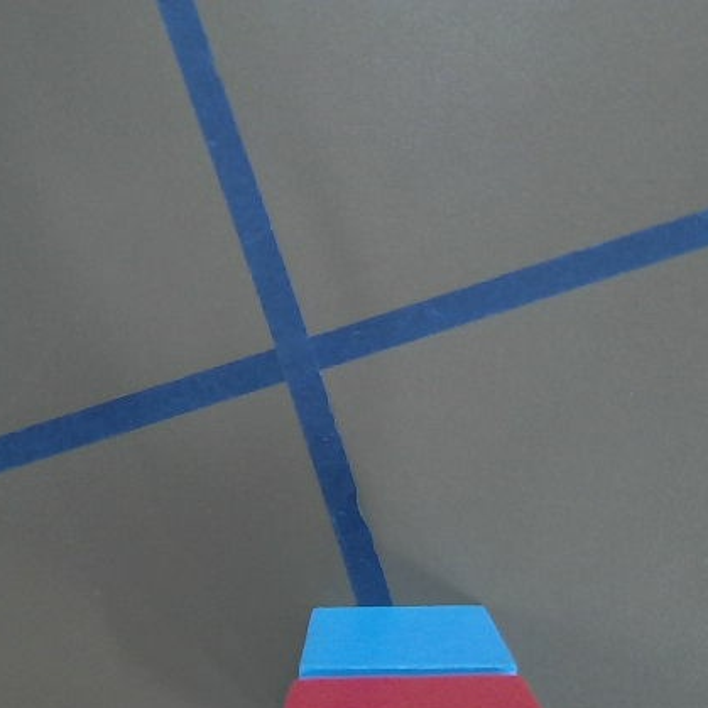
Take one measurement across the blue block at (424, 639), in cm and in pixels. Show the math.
Real span: about 4.9 cm
Endpoints: (305, 643), (501, 638)
Span in pixels = sqrt((501 - 305)^2 + (643 - 638)^2) = 196 px
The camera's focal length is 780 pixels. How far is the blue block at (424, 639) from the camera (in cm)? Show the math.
Depth = focal length * real span / span in pixels = 780 * 4.9 / 196 = 19.5 cm
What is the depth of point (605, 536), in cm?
22.5
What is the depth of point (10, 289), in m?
0.224
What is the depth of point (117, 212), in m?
0.223
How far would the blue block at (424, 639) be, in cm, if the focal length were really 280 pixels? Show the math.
Depth = focal length * real span / span in pixels = 280 * 4.9 / 196 = 7.0 cm
